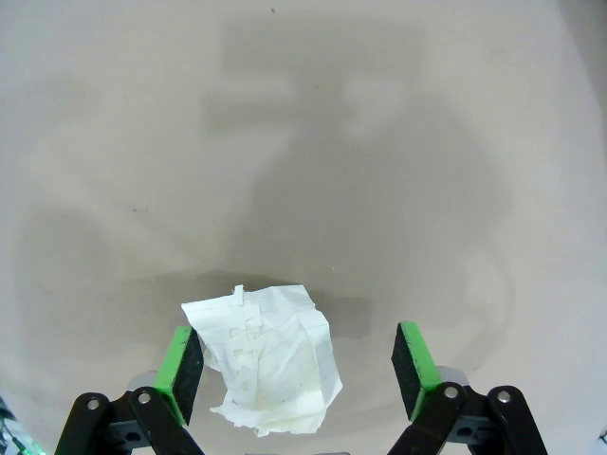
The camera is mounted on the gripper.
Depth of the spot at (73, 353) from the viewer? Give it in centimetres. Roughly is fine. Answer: 17 cm
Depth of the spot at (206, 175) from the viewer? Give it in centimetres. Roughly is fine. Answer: 13 cm
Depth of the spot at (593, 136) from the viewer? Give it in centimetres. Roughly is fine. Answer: 12 cm
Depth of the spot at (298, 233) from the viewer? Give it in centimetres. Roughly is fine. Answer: 14 cm
